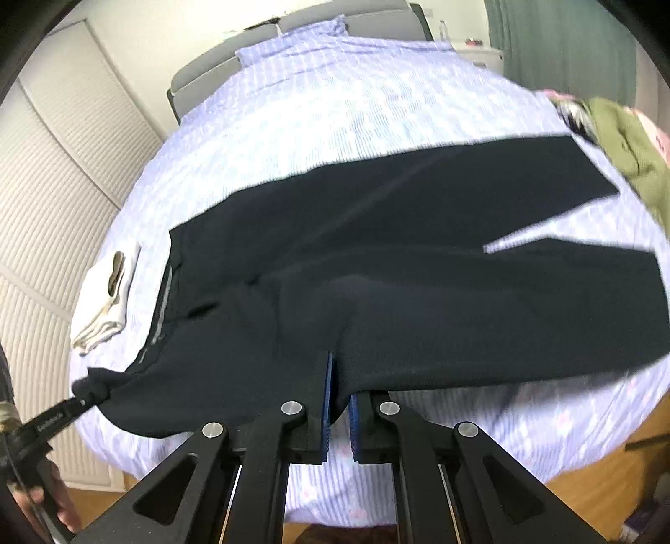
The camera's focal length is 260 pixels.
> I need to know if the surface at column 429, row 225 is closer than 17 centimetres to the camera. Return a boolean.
False
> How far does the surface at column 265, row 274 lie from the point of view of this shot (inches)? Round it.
13
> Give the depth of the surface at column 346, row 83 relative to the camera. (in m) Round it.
0.65
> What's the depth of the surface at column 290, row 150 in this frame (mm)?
492
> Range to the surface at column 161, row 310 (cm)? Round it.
39
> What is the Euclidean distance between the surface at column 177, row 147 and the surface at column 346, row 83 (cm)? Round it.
78
